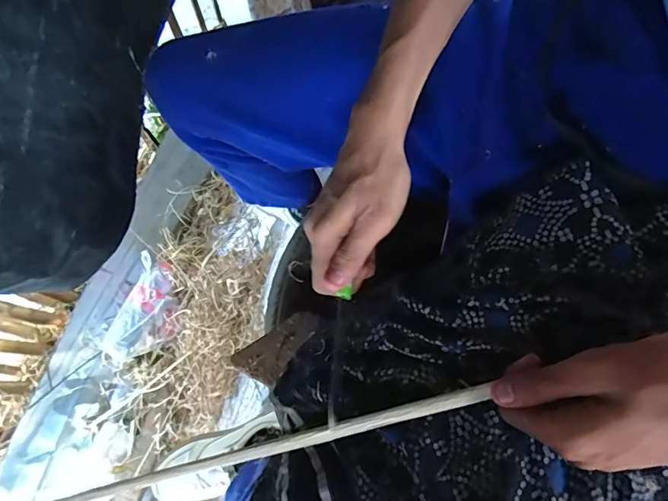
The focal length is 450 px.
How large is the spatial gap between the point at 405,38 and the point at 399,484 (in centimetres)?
29.9

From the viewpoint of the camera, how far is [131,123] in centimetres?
60.7

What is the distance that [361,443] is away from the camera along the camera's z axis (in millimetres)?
310

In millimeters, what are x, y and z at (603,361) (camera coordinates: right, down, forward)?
(139, 57, 232)

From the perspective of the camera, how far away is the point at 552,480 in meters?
0.27

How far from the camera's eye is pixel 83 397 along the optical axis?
0.97 metres

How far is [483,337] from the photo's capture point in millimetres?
292

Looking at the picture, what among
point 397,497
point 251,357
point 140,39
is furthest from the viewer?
point 140,39

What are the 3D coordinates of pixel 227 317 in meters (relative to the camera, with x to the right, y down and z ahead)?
(-0.226, 0.141, 0.952)

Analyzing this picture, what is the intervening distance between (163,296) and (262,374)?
518mm

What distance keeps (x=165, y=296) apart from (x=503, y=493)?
875 millimetres

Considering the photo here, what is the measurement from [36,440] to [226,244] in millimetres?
548

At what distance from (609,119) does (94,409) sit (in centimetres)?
105.8

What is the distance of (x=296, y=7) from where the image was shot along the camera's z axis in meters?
0.99

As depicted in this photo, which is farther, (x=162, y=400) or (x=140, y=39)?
(x=162, y=400)

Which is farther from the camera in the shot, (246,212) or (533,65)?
(246,212)

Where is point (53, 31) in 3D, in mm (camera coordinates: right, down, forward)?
(-318, -248, 510)

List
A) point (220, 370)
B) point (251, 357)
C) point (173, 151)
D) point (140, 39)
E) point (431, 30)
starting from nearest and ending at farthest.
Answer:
point (431, 30) → point (251, 357) → point (140, 39) → point (220, 370) → point (173, 151)

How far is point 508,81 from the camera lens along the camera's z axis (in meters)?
0.36

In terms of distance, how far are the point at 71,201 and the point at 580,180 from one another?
498mm

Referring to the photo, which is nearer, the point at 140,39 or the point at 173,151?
the point at 140,39

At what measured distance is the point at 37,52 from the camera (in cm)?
48.8

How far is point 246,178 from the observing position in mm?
683
